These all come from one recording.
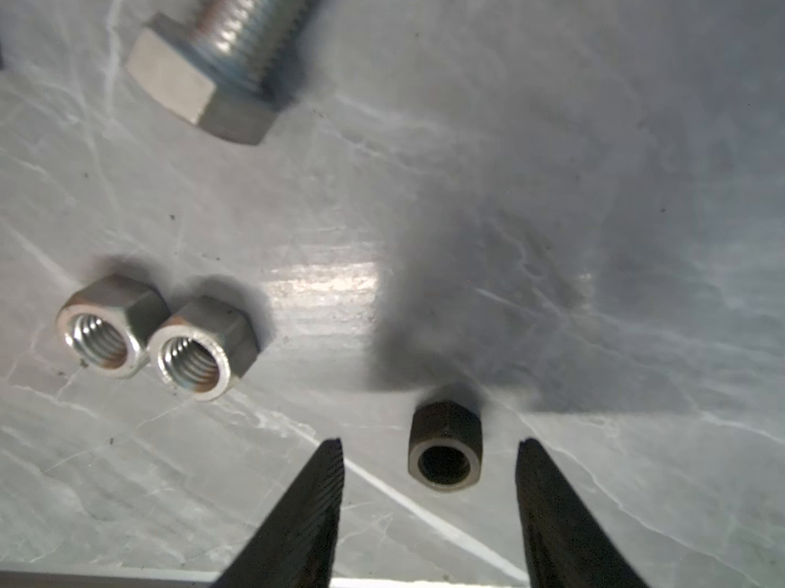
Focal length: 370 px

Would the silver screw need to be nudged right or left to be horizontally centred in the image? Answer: right
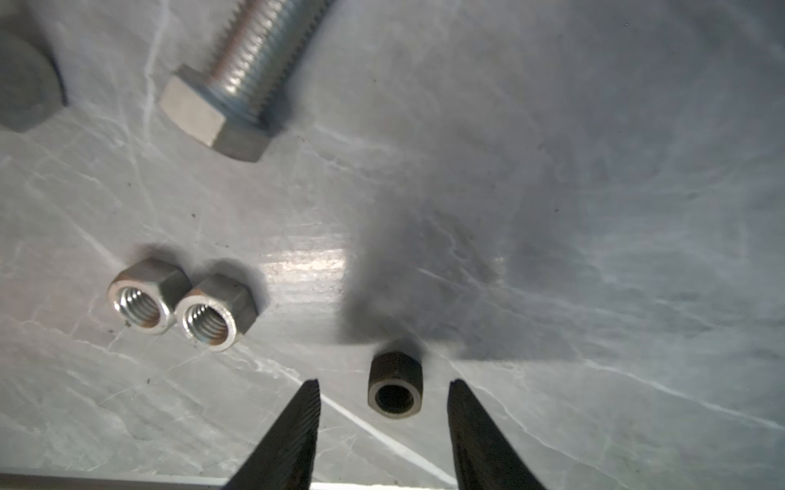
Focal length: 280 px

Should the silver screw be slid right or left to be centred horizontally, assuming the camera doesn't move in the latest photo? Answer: right
